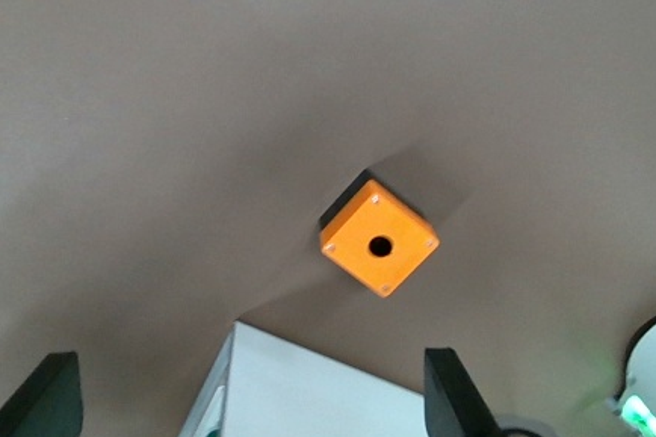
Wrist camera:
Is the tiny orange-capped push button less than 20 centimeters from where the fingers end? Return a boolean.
false
